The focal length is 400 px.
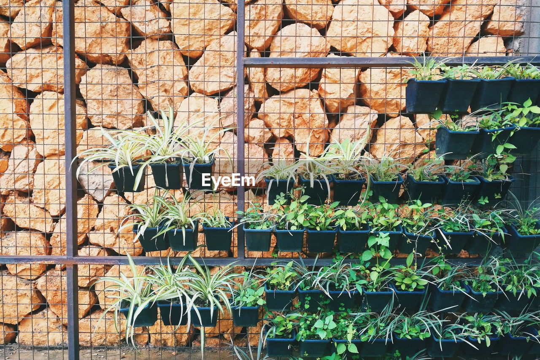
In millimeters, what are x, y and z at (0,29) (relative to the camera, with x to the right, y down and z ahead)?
(-1809, -1013, 2717)

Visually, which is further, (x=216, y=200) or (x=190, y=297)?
(x=216, y=200)

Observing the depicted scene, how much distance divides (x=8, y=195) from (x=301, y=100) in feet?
6.93

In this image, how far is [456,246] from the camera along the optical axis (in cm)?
213

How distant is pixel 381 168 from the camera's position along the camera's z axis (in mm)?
2141

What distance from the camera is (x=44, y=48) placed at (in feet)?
9.02

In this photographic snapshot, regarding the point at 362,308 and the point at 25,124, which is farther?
the point at 25,124

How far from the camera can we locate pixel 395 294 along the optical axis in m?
2.13

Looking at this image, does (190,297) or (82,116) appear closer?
(190,297)

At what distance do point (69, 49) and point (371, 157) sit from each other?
1.73m

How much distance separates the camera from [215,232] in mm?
2168

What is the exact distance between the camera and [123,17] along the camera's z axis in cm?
272

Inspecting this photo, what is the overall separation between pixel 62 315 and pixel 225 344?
1104mm

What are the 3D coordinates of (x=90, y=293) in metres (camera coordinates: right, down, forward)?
(-1.24, 0.78, 2.79)

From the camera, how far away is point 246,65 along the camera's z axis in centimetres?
217

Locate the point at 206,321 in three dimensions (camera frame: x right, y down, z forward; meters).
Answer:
(-0.33, 0.74, 2.10)

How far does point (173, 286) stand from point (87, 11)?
1.91 meters

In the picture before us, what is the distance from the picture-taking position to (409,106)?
2.13m

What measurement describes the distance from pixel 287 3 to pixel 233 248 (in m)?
1.70

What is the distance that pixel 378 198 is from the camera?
2199mm

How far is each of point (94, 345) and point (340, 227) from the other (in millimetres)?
1966
